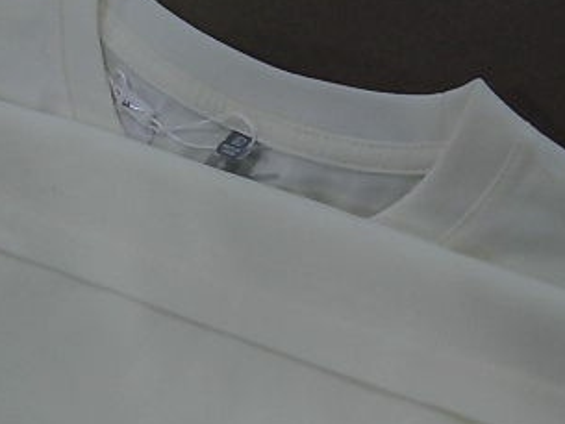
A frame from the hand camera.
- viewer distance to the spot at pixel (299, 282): 30.3 cm
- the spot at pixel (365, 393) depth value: 29.6 cm
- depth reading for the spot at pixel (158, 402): 32.4 cm
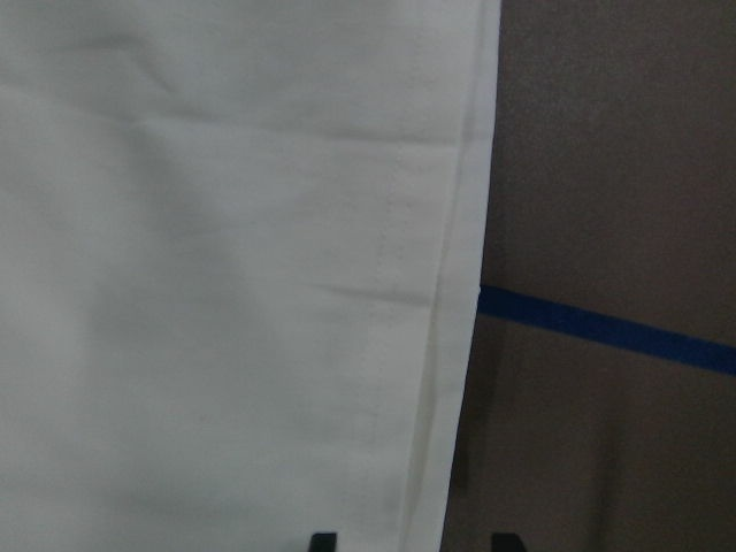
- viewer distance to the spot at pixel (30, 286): 17.3 cm
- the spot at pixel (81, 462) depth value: 17.1 cm
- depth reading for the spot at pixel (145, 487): 17.1 cm
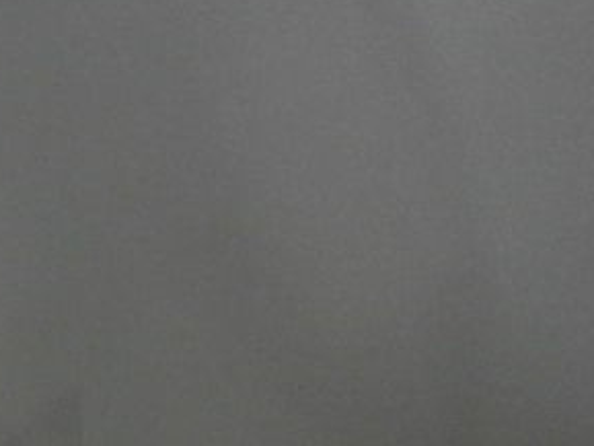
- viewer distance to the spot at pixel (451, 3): 33.7 cm
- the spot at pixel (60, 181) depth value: 35.6 cm
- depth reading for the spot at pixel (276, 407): 34.9 cm
